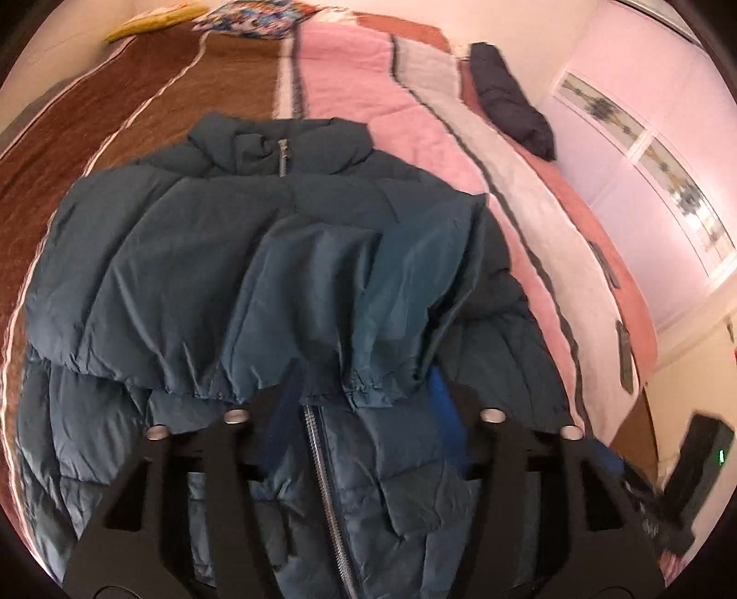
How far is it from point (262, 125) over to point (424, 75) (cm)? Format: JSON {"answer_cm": 94.1}
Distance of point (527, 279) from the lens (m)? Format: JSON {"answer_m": 0.349}
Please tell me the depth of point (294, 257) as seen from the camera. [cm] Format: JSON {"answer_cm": 16.3}
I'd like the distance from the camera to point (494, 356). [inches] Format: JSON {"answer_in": 9.0}
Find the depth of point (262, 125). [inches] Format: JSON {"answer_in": 11.6}
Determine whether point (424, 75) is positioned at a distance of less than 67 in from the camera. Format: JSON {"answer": true}
